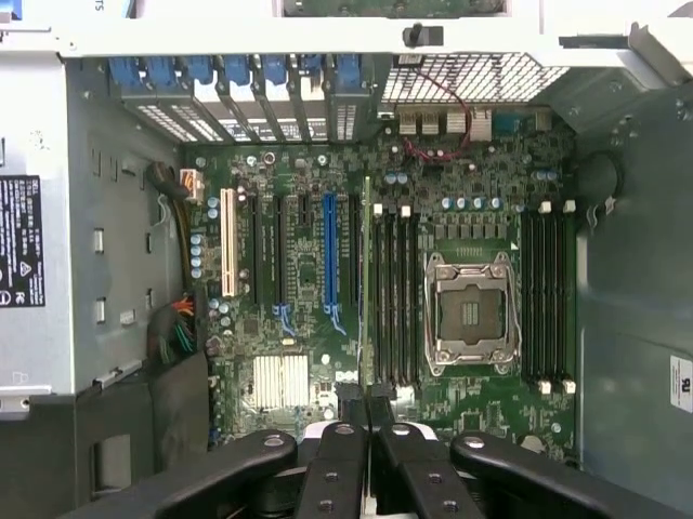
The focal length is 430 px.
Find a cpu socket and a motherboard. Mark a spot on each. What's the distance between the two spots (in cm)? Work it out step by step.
Cpu socket: at (472, 329), depth ~ 35.5 cm
Motherboard: at (352, 264), depth ~ 34.9 cm
Offset in the image plane ~ 11.4 cm
Depth offset = 35.5 - 34.9 = 0.6 cm
Straight-line distance = sqrt(offset in the image plane**2 + depth offset**2) = sqrt(11.4**2 + 0.6**2) = 11.4 cm
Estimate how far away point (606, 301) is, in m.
0.322
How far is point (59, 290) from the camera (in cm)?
20.6
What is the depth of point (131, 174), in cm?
27.0
